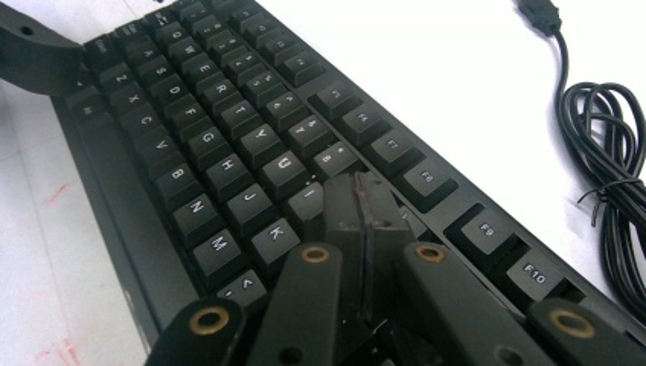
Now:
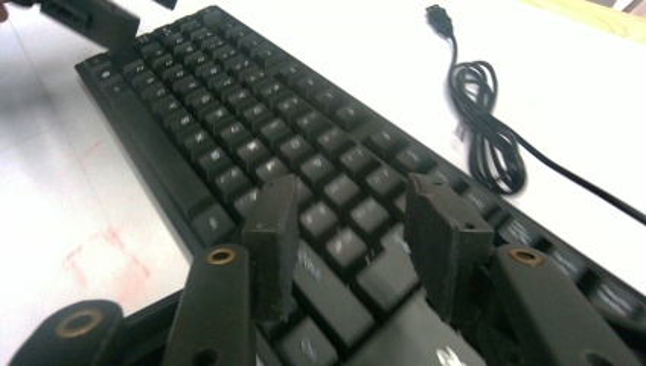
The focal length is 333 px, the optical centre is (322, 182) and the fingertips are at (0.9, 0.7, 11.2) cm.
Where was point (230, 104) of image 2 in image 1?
[244, 148]
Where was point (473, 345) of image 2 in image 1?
out of view
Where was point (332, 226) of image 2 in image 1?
out of view
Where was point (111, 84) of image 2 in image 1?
[82, 101]
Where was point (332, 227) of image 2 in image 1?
out of view
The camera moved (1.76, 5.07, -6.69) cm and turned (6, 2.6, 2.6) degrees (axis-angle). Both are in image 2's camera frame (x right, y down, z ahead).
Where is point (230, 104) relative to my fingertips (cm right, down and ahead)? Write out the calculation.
Same point in image 1: (244, 148)
Lens distortion: small
Corrected for the turn = (244, 148) rotated by (-6, -2.6, -2.6) degrees = (228, 187)
Shift in y = 187 - 104 = 83 px
Pixels from centre = 187 - 182 = 5 px
Depth = (focal length · move down - pixels from centre · move ahead) / shift = (333 · 5.07 - 5 · (-6.69)) / 83 = (1688.31 - (-33.45)) / 83 = 1721.76 / 83 = 20.7 cm
Right of the camera = (x - centre x) · depth / focal length = (230 - 322) · 20.7 / 333 = -5.7 cm
Down from the camera = (y - centre y) · depth / focal length = (104 - 182) · 20.7 / 333 = -4.8 cm
Offset = (right, down, depth) - fingertips = (-5.7, -4.8, 20.7) - (0.9, 0.7, 11.2) = (-6.6, -5.5, 9.5) cm
Between the fingers? no
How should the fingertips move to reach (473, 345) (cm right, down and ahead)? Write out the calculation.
Same point in image 1: out of view, so can't triangulate
Depth by eye ≈ 12.3 cm
Right of the camera = (x - centre x) · depth / focal length = (473 - 322) · 12.3 / 333 = 5.6 cm
Down from the camera = (y - centre y) · depth / focal length = (345 - 182) · 12.3 / 333 = 6.0 cm
Offset = (right, down, depth) - fingertips = (5.6, 6.0, 12.3) - (0.9, 0.7, 11.2) = (4.7, 5.3, 1.1) cm
Between the fingers? no
